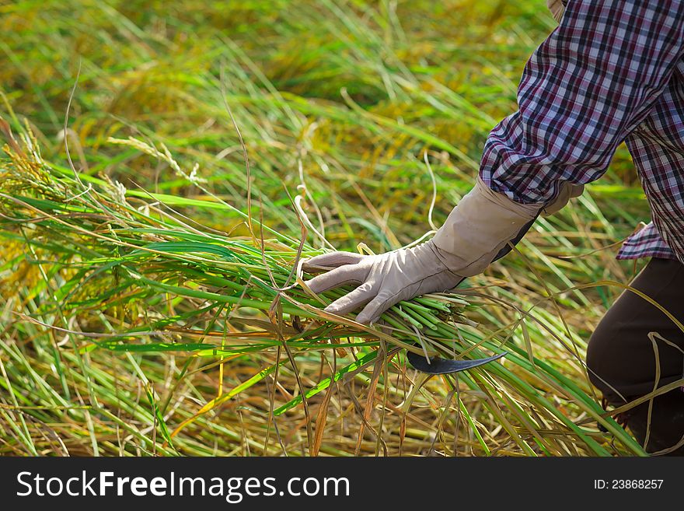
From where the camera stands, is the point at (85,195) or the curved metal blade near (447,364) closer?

the curved metal blade near (447,364)

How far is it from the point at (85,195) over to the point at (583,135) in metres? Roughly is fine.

about 0.7 m

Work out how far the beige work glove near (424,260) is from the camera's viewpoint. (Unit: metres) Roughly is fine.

about 1.3 m

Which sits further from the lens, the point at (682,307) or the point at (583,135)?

the point at (682,307)

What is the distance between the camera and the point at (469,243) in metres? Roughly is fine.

about 1.3 m

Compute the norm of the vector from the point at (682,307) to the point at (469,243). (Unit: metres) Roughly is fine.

about 0.3 m

